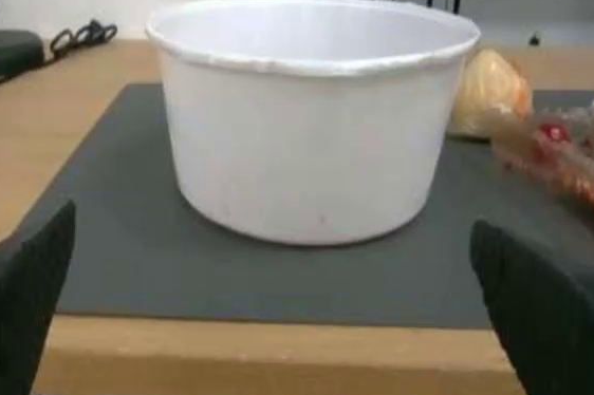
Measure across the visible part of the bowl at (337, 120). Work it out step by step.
Physical size ≈ 18.2 cm
Edge pixels: (166, 120), (449, 120)
Size in pixels = 449 - 166 = 283 px
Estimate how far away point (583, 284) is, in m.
0.090
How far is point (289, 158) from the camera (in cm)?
29.3
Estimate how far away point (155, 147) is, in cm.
46.5
